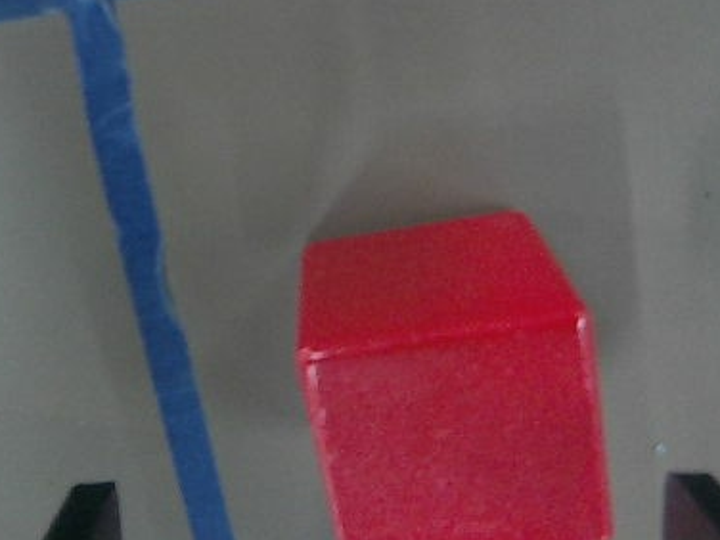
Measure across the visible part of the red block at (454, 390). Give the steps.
Physical size ≈ 4.9 cm
Edge pixels: (309, 410), (595, 372)
Size in pixels = √((595 - 309)² + (410 - 372)²) = 289 px
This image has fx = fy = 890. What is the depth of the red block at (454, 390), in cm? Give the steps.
Depth = focal length · physical size / size in pixels = 890 · 4.9 / 289 = 15.1 cm
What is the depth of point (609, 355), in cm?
20.1
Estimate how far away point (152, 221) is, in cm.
19.1
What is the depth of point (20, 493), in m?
0.214
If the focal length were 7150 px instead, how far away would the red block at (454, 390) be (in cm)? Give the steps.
Depth = focal length · physical size / size in pixels = 7150 · 4.9 / 289 = 121.2 cm
